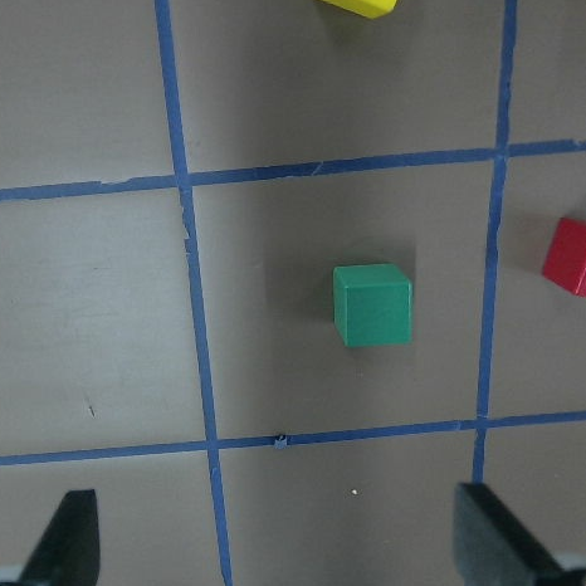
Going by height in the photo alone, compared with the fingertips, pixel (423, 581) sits lower.
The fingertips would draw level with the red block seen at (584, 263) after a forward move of 0.27 m.
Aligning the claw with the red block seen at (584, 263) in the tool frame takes 0.25 m right and 0.05 m up.
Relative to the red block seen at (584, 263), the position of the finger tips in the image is lower.
